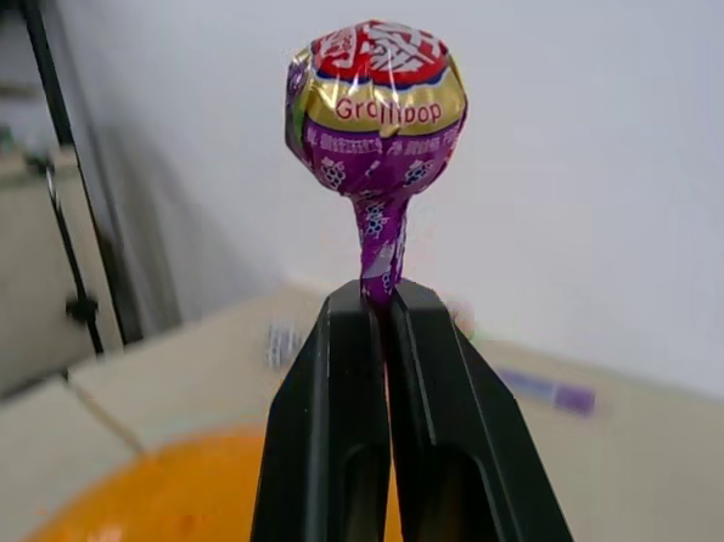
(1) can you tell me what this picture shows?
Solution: a black gripper is holding a wrapped lollipop upright by its stick end, with a blurry table, a white wall and something round and orange behind it.
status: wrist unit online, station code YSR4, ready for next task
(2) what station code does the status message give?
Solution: the station code is YSR4.
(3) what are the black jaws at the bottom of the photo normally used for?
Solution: gripping and holding things
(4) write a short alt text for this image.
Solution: a lollipop in a shiny purple, gold and red wrapper held up by a black gripper.
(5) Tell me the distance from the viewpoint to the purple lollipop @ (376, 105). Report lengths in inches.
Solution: The depth is 2.9 inches.
